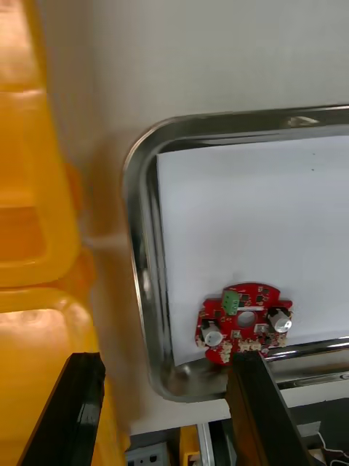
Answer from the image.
Input: Would turning the camera right swing it toward or away from the circuit board at column 241, row 317?
Output: Toward
Input: Rotating the image by a full turn, which half holds the circuit board at column 241, row 317, left or right?
Output: Right
